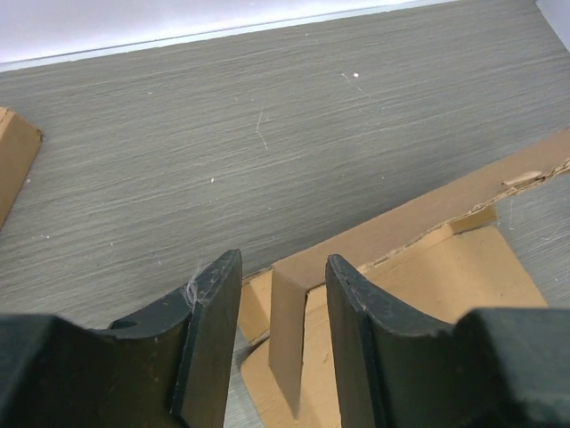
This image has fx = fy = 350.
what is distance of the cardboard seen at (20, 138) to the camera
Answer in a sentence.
The cardboard seen at (20, 138) sits about 36.1 cm away.
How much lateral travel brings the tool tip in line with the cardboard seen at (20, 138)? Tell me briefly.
Something like 27.7 cm left.
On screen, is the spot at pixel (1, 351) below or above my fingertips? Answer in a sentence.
In the photo, the spot at pixel (1, 351) is below the fingertips.
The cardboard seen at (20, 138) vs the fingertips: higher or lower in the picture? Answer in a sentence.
The cardboard seen at (20, 138) is higher in the picture.
